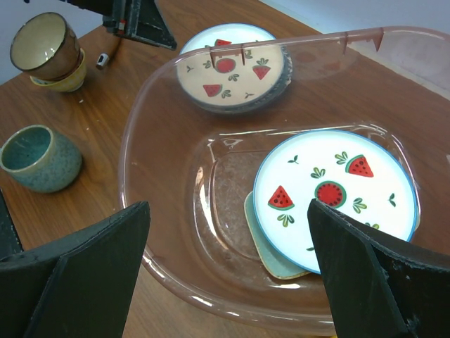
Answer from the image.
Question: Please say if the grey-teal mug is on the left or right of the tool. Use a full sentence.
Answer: The grey-teal mug is positioned to the gripper's left.

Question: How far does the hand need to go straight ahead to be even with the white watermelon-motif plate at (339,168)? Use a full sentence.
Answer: The forward offset of the white watermelon-motif plate at (339,168) from the gripper's fingertips along the tool axis is 17.3 centimetres.

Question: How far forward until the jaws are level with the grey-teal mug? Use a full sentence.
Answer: Depth-wise, along the approach, the grey-teal mug lies in front of the fingers by 19.4 centimetres.

